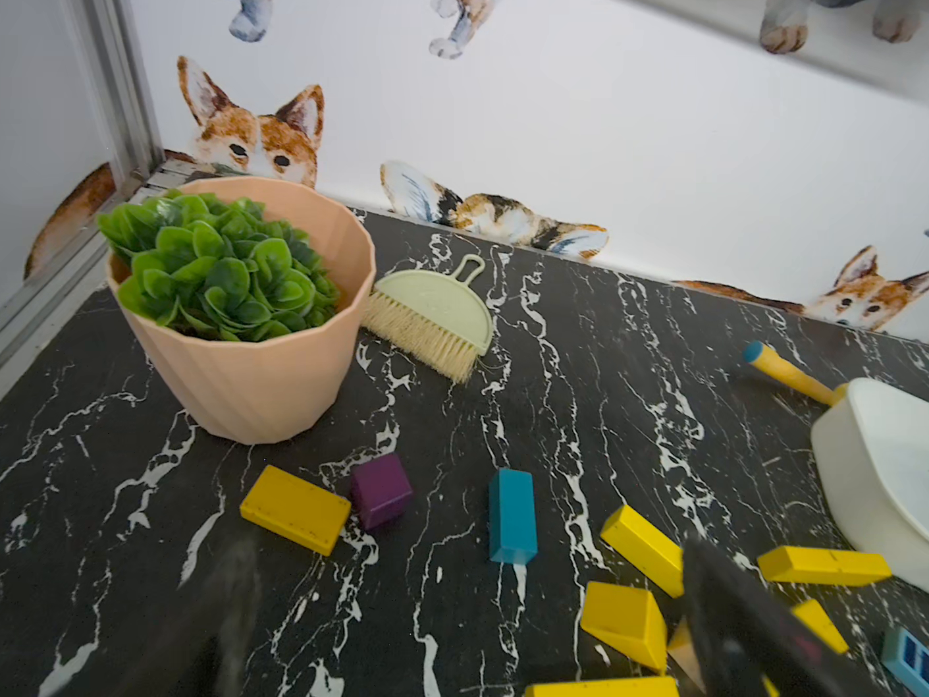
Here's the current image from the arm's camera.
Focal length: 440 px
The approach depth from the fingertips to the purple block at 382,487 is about 13.9 cm.
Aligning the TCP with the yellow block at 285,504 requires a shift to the left.
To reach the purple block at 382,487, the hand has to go left.
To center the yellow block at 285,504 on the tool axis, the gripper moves 11.4 cm left and 13.1 cm down.
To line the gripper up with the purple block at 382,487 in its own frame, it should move 5.6 cm left and 12.7 cm down.
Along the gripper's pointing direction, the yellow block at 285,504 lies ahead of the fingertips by 13.1 cm.
